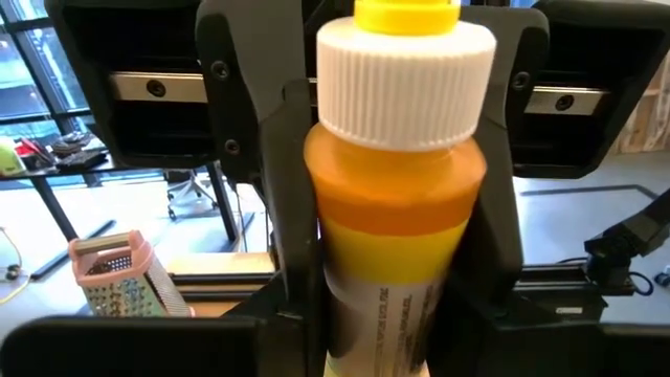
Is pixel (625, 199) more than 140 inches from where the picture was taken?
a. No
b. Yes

a. No

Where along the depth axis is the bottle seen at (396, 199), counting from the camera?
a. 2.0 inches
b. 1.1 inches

a. 2.0 inches

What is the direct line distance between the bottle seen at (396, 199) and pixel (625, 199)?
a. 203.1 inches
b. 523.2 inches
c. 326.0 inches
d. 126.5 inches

d. 126.5 inches

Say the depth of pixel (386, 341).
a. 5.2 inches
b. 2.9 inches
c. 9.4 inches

b. 2.9 inches

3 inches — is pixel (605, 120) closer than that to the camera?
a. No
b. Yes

a. No

